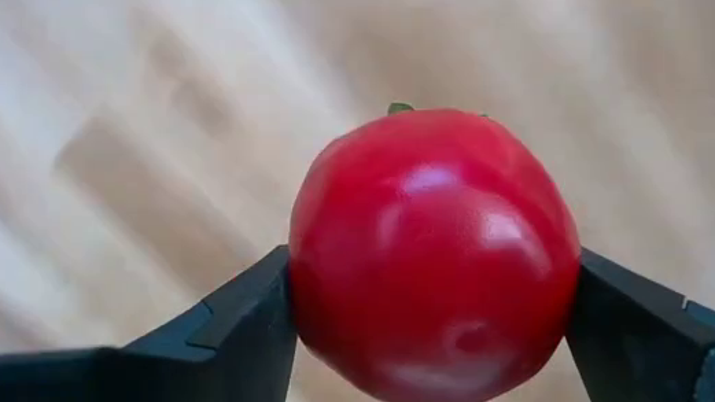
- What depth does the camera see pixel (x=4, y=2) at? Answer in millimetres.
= 204
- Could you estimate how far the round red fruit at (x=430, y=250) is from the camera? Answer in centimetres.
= 8.2
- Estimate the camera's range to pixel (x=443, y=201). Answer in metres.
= 0.082
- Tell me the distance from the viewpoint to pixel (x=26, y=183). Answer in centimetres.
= 23.4
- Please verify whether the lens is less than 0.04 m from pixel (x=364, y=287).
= no
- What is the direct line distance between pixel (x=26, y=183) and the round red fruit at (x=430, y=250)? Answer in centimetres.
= 23.3
